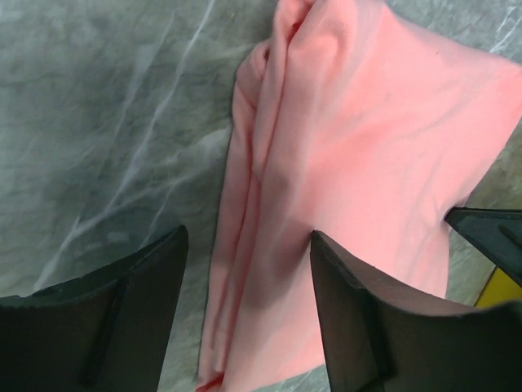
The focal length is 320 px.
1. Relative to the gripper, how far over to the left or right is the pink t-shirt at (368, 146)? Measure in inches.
2.4 to the right
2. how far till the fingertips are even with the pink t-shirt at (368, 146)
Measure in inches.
1.8
